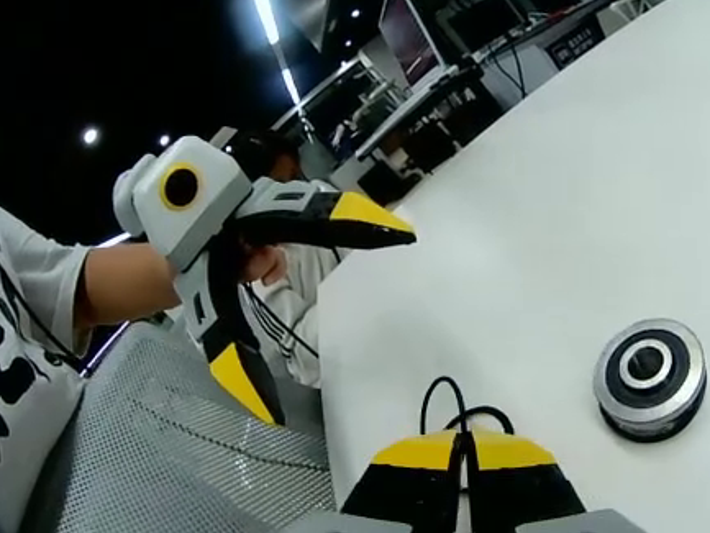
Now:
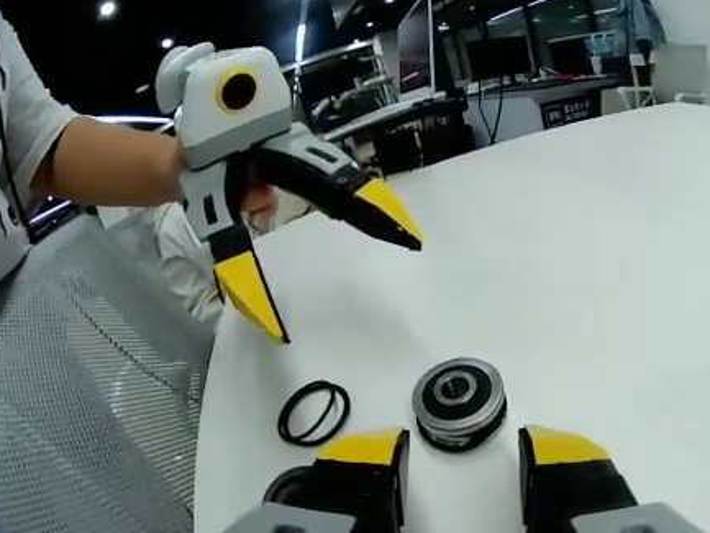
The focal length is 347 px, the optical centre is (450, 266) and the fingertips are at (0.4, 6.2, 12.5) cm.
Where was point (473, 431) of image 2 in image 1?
[680, 411]
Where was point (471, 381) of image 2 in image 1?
[664, 351]
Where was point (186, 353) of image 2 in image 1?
[297, 423]
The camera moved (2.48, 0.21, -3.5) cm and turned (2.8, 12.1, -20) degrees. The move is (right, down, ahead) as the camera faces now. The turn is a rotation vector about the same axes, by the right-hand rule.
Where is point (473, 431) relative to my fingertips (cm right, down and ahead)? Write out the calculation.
In image 1: (680, 411)
Lens distortion: too large to triangulate
Depth ~ 13.3 cm
Right of the camera ~ 0.9 cm
Down from the camera ~ 6.9 cm
From the fingertips = (right, down, depth) - fingertips = (0.9, 6.9, 13.3) - (0.4, 6.2, 12.5) = (0.5, 0.7, 0.8) cm
Would closing now pinch that exact spot? maybe
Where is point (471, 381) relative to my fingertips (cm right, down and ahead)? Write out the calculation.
In image 1: (664, 351)
Lens distortion: too large to triangulate
Depth ~ 14.6 cm
Right of the camera ~ 0.9 cm
Down from the camera ~ 5.0 cm
From the fingertips = (right, down, depth) - fingertips = (0.9, 5.0, 14.6) - (0.4, 6.2, 12.5) = (0.5, -1.2, 2.1) cm
Would closing now pinch that exact spot? no
